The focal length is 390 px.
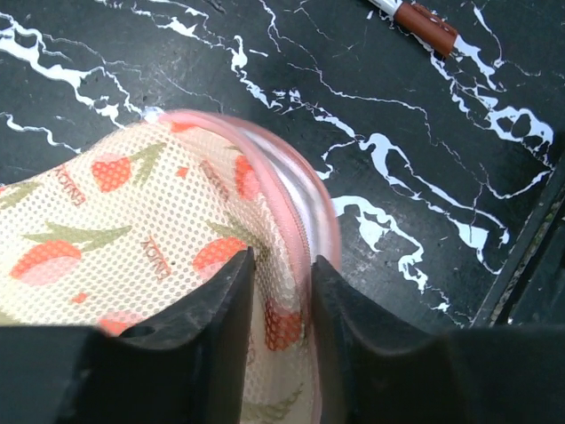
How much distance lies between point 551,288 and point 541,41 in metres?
0.156

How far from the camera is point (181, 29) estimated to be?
22.8 centimetres

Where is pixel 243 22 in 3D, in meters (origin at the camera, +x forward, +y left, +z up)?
(0.231, 0.023, 0.114)

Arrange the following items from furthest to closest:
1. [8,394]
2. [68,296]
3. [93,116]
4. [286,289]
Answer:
[93,116] > [68,296] > [286,289] > [8,394]

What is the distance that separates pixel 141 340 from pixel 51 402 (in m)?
0.038

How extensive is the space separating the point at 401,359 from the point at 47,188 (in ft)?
0.620

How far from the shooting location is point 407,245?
0.729 feet

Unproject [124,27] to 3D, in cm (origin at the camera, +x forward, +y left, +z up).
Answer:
(22.6, 9.3, 10.9)

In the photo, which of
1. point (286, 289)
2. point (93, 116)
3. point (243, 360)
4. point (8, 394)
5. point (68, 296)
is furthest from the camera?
point (93, 116)

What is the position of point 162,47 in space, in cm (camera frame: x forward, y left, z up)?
(22.6, 7.1, 9.7)

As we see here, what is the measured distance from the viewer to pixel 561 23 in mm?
245

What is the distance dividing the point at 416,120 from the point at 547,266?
0.389 ft

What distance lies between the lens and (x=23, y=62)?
0.220 m

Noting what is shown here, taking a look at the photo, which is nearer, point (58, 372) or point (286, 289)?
point (58, 372)

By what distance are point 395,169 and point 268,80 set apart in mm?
92

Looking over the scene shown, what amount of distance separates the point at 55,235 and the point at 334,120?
15.9cm

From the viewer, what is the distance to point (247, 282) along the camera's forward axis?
124 millimetres

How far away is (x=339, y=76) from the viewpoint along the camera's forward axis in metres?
0.231

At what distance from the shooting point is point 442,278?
221mm

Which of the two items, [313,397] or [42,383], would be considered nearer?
[42,383]

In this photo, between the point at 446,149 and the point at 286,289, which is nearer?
the point at 286,289

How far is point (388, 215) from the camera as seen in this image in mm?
224

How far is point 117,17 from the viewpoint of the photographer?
0.227m
